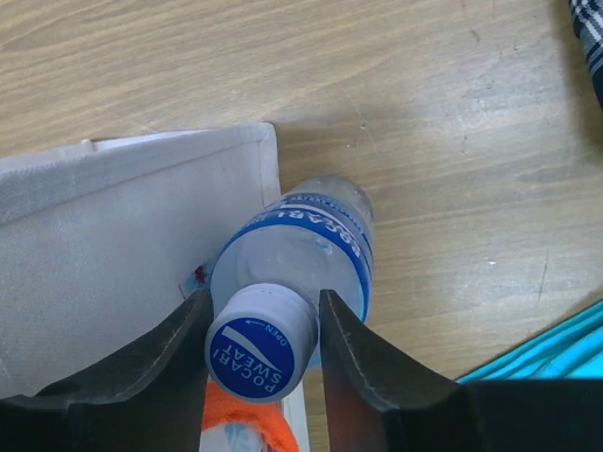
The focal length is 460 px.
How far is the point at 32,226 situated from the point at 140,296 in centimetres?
4.6

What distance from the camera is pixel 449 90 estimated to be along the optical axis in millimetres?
295

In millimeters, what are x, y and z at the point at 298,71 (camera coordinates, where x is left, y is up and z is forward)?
(2, 103, 310)

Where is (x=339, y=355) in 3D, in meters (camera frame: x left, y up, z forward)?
(-0.008, -0.026, 0.092)

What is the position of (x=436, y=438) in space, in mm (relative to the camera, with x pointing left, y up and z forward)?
(-13, -20, 43)

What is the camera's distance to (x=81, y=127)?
0.347 meters

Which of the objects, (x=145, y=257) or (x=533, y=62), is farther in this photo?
(x=533, y=62)

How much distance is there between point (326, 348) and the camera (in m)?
0.114

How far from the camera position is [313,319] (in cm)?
14.0

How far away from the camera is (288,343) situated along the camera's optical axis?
12.3cm

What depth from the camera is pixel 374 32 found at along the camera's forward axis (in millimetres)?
297

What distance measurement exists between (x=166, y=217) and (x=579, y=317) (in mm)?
273

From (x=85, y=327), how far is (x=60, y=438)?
8.7cm

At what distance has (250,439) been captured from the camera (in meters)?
0.190

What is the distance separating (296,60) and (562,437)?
12.00 inches

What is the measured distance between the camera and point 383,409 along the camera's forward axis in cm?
5.0

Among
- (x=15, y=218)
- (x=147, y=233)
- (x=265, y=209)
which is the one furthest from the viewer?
(x=265, y=209)

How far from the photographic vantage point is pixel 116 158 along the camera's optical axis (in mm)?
161

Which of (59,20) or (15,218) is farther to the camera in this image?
(59,20)

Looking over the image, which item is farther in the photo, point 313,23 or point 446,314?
point 446,314

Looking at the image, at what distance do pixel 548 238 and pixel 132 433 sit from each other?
30.2 centimetres

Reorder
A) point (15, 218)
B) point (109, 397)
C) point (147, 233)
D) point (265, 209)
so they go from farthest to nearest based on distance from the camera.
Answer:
point (265, 209) → point (147, 233) → point (15, 218) → point (109, 397)
